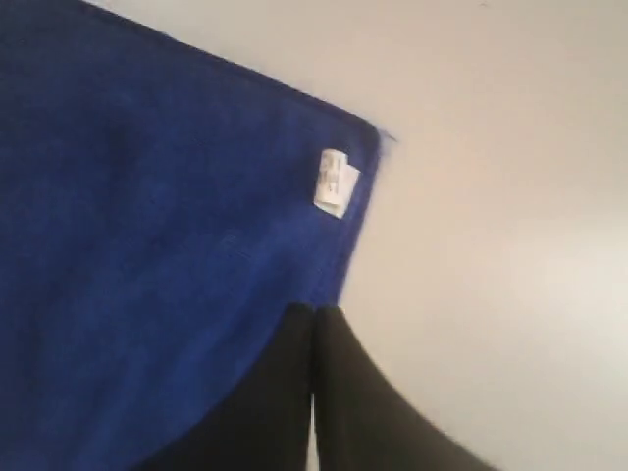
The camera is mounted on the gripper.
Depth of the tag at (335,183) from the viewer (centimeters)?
~22.9 centimeters
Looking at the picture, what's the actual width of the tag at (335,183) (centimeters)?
~1.8 centimeters
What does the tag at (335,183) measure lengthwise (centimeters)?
~3.0 centimeters
